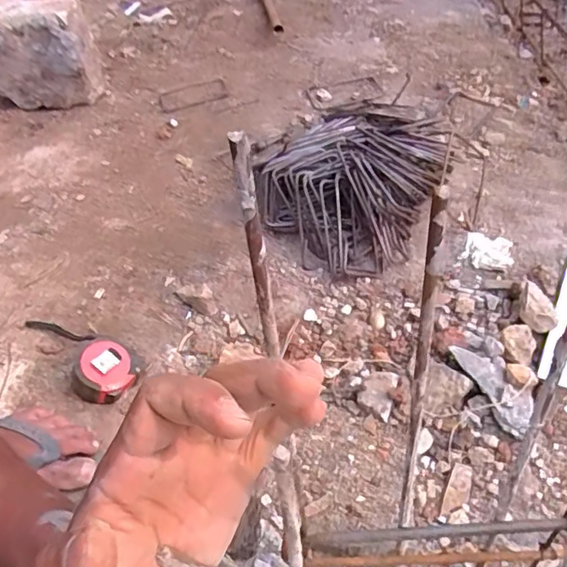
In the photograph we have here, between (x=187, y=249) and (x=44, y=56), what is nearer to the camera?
(x=187, y=249)

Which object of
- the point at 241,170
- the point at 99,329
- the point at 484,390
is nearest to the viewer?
the point at 241,170

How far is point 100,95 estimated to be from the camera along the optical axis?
3.835 feet

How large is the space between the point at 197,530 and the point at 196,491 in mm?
25

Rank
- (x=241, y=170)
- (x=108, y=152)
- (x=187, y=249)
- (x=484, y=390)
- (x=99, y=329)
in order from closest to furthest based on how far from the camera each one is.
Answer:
(x=241, y=170)
(x=484, y=390)
(x=99, y=329)
(x=187, y=249)
(x=108, y=152)

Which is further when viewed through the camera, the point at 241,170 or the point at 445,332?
the point at 445,332

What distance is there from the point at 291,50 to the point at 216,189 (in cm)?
47.4

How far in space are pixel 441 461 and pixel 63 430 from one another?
436 millimetres

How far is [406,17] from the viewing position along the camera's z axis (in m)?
1.260

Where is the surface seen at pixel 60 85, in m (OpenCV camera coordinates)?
(-0.455, -0.405, 1.134)

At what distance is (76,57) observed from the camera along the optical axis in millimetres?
1074

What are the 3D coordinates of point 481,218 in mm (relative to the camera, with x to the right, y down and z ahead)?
(304, -100, 851)

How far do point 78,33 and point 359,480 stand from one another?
3.116 feet

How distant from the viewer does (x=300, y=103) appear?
1.094 metres

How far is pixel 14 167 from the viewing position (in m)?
1.028

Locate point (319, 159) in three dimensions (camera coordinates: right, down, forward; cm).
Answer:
(5.3, -18.3, 82.2)

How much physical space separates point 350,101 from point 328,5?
0.394m

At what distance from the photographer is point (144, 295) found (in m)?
0.787

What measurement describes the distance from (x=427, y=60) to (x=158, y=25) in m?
0.675

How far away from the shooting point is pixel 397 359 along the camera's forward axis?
2.395 ft

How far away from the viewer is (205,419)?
207mm

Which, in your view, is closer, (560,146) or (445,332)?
(445,332)

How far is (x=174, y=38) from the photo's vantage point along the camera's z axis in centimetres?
133.4
